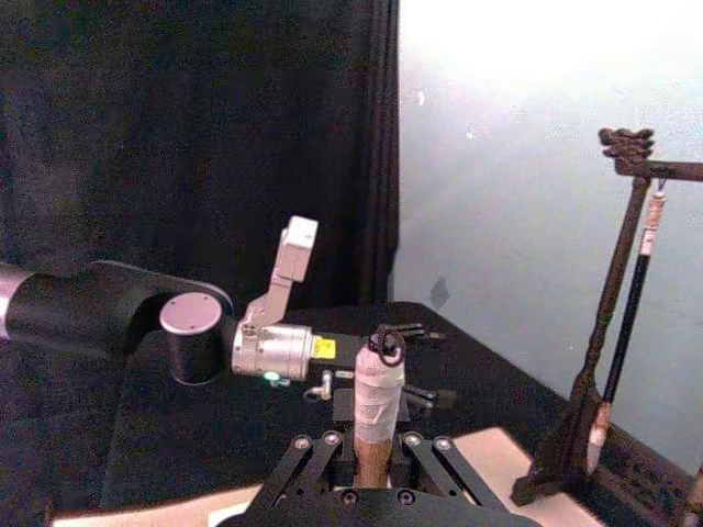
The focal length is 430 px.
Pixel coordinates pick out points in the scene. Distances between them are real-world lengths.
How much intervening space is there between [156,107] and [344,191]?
0.452 m

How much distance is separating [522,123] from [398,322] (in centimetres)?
44.2

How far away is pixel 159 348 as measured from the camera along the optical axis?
74.3cm

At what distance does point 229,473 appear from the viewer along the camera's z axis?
0.466m

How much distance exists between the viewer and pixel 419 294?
1.031m

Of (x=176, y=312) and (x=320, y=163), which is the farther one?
(x=320, y=163)

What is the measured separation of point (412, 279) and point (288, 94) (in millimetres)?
515

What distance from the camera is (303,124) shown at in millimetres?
994

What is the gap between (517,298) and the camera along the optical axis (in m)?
0.727

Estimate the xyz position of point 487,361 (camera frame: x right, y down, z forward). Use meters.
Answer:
(0.237, 0.168, 0.740)

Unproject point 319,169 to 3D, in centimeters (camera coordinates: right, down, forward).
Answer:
(-7.2, -22.5, 103.4)

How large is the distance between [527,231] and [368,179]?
0.469 metres

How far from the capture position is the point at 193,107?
89.3 cm

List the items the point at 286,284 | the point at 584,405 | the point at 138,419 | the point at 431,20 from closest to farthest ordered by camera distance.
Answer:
the point at 286,284 → the point at 584,405 → the point at 138,419 → the point at 431,20

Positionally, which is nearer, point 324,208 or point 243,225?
point 243,225

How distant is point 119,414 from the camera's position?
56.3 centimetres

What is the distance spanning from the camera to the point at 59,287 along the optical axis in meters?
0.437

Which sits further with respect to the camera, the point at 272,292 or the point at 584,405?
the point at 584,405

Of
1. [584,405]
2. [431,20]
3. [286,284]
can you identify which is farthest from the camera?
[431,20]

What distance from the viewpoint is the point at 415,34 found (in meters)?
0.955

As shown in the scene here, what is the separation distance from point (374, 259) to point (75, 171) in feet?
2.230

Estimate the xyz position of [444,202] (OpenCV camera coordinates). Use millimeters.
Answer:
(199, -128, 906)

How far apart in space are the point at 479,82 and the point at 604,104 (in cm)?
26.9
